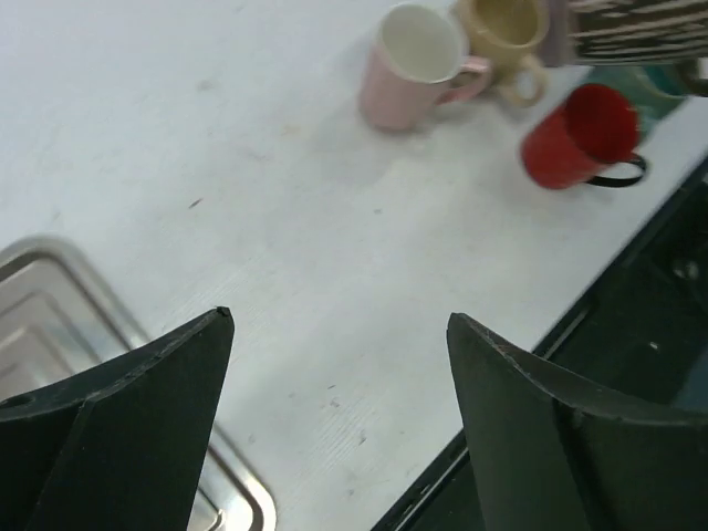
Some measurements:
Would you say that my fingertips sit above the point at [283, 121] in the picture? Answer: No.
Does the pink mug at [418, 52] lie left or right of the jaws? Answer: That's right.
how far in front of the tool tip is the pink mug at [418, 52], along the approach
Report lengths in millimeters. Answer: Estimated 346 millimeters.
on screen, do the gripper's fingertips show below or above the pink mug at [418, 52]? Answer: The gripper's fingertips appear below the pink mug at [418, 52] in the photo.
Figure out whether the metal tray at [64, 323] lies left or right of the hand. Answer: From what I can see, left.
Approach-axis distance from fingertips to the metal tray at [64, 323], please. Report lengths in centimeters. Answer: Something like 12.1 centimeters.
